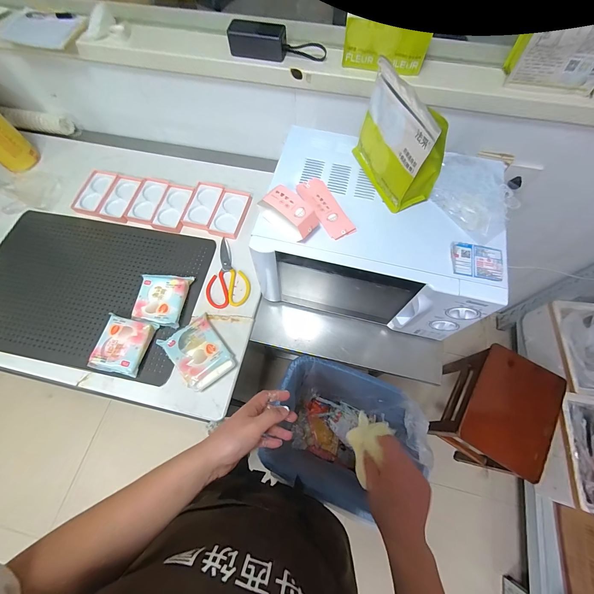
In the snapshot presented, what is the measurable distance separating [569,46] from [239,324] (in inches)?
34.67

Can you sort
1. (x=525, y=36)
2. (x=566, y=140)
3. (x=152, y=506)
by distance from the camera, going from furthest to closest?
(x=566, y=140) → (x=525, y=36) → (x=152, y=506)

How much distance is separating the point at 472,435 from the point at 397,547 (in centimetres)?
89.0

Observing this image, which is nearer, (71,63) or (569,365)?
(71,63)

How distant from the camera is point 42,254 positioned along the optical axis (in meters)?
0.850

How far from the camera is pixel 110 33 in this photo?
0.719 meters

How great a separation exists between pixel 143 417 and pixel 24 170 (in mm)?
1163

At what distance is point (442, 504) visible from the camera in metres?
1.307

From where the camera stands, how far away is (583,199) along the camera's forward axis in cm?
89.9

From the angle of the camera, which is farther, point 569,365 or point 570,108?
point 569,365

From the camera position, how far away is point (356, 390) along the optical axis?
1098mm

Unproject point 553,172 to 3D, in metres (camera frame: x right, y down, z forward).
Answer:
(0.774, -0.376, 0.866)

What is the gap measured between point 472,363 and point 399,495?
0.934m

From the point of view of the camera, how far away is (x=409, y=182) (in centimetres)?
47.0

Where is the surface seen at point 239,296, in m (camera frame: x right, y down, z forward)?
(-0.146, -0.002, 0.736)

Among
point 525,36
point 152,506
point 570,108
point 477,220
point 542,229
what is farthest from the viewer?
point 542,229

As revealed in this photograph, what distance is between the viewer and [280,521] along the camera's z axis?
0.421 m

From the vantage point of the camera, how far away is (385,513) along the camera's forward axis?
397 millimetres

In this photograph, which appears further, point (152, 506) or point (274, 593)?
point (152, 506)

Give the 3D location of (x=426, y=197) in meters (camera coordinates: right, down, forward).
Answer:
(0.245, -0.187, 0.541)

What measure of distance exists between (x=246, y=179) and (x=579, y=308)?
1.384 metres

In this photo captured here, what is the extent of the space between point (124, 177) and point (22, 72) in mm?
442

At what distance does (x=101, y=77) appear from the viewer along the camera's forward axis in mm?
841
